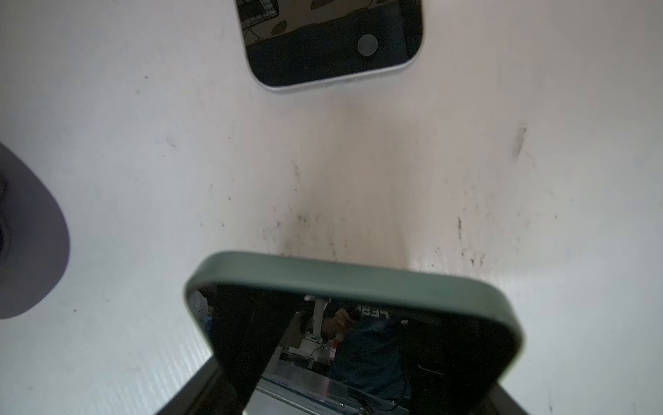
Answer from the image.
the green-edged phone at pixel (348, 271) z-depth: 1.9 in.
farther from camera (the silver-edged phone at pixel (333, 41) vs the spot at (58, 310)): The spot at (58, 310).
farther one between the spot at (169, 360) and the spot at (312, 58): The spot at (169, 360).
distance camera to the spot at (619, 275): 4.4 in.
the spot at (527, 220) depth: 4.3 in.
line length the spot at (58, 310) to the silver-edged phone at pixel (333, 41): 6.9 in.
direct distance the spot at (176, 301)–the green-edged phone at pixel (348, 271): 4.5 in.
